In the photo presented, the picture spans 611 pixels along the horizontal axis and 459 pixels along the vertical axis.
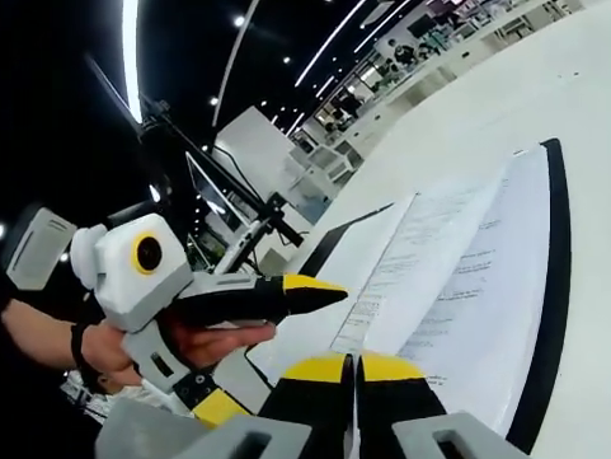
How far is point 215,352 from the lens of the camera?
0.643 ft

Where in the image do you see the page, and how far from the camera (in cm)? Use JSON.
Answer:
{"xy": [464, 284], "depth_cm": 16.2}

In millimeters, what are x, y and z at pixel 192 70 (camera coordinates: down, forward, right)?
(-2108, 2929, -1603)

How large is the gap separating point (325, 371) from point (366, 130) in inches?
112.37

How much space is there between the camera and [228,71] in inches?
128.74

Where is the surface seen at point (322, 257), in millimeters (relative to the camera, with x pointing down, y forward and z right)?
(52, 501, 31)

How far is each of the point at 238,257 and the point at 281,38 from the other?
4.42m

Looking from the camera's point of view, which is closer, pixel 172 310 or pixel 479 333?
pixel 479 333

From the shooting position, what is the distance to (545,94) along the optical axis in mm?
220

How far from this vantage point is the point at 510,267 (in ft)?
0.44

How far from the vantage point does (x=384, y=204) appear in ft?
1.44

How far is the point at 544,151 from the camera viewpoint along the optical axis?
0.17 m

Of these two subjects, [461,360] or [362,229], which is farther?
[362,229]

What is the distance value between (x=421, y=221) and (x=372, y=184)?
1.066 feet

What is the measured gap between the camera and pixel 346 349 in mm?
222

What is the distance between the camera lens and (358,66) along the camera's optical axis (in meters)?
4.89

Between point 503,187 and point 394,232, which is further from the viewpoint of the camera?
point 394,232

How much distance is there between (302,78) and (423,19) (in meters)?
2.81
